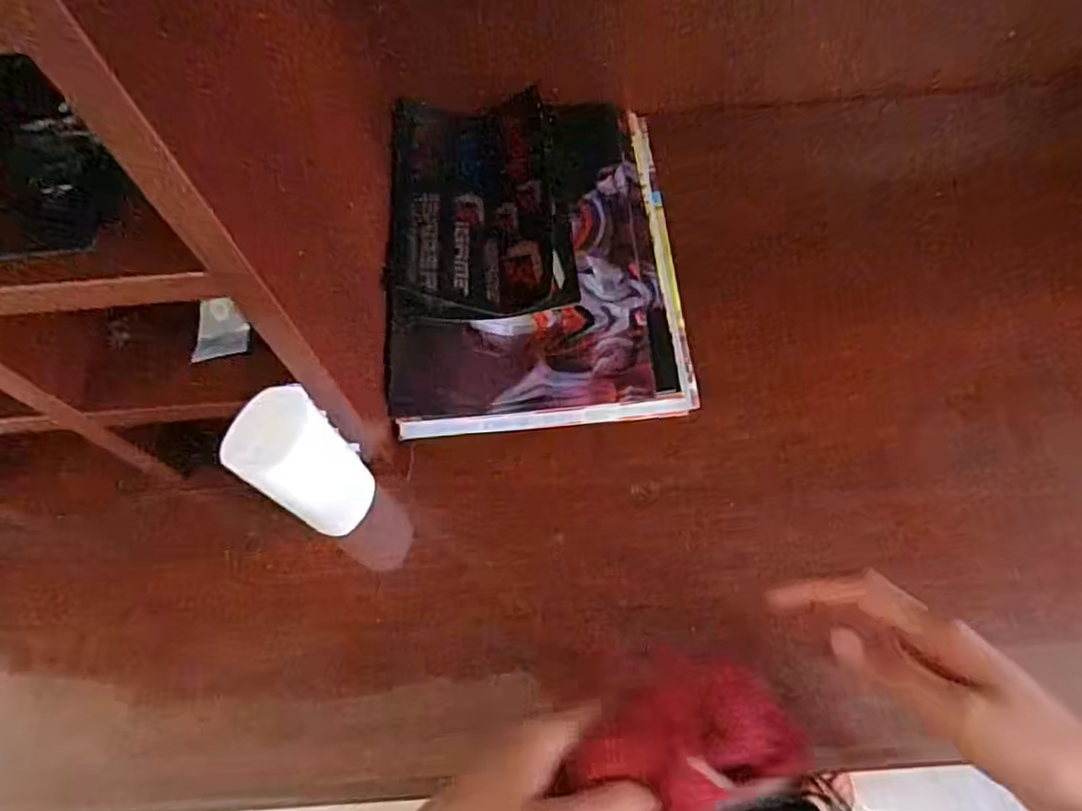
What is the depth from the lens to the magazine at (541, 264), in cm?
52.8
